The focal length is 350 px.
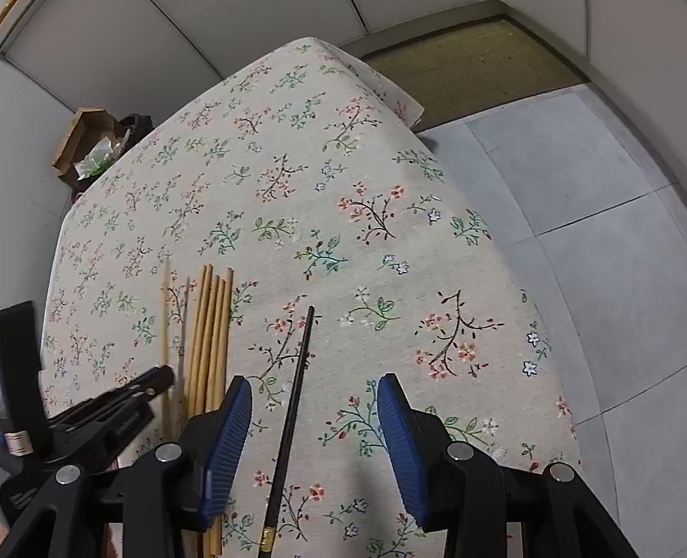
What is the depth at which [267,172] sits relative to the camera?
328 mm

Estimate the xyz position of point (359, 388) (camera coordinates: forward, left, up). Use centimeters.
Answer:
(21.3, -1.1, -6.8)

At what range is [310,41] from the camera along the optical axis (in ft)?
1.36

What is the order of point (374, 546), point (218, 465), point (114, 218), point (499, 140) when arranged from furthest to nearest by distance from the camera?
point (499, 140)
point (114, 218)
point (374, 546)
point (218, 465)

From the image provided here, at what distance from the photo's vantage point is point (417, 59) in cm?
79.2

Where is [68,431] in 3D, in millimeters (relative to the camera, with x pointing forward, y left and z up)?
(134, 149, -82)

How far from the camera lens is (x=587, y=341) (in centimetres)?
42.8

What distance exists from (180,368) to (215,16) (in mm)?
821

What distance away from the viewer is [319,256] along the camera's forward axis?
26.8 centimetres

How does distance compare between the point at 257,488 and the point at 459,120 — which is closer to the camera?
the point at 257,488

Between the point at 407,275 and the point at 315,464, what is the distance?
136 mm

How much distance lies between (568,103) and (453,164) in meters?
0.33

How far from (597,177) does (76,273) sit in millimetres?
896

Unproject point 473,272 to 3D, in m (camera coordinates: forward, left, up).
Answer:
(0.214, -0.083, 0.005)

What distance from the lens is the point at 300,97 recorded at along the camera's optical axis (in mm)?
356

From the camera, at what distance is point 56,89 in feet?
2.04

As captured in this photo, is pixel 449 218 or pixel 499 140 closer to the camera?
pixel 449 218

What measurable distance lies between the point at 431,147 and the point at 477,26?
1.737 ft

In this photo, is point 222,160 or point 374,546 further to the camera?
point 222,160

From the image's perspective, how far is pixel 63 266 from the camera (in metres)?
0.44

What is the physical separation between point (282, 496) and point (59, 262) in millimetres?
547

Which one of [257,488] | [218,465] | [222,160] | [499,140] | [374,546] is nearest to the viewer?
[218,465]

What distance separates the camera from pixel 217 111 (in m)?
0.42
